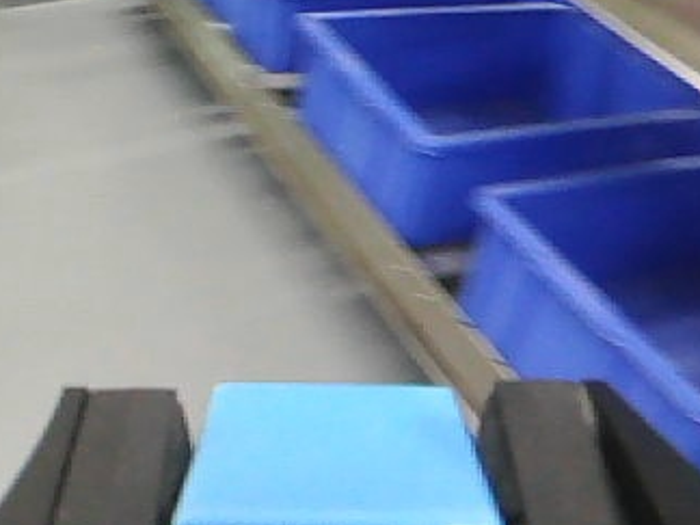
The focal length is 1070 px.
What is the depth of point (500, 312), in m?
1.14
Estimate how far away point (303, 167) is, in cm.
148.9
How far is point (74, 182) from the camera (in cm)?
197.6
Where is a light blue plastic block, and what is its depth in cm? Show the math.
Location: (303, 463)
Endpoints: (181, 501), (498, 515)
Apparent size = sqrt((498 - 181)**2 + (515 - 501)**2) = 317 px
Physical size ~ 3.0 cm
Depth = focal length * physical size / apparent size = 1070 * 3.0 / 317 = 10.1 cm
